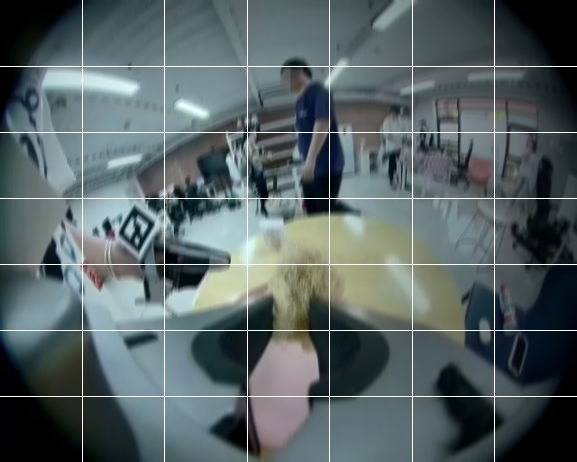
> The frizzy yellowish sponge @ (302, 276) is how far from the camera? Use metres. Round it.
about 0.1 m
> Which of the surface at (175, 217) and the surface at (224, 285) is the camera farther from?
the surface at (175, 217)
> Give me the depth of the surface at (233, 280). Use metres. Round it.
about 0.3 m
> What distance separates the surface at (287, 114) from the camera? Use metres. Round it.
about 3.5 m
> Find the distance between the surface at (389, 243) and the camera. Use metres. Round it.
about 0.3 m
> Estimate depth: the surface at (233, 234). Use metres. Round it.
about 2.4 m
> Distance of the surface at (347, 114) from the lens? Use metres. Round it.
about 3.5 m
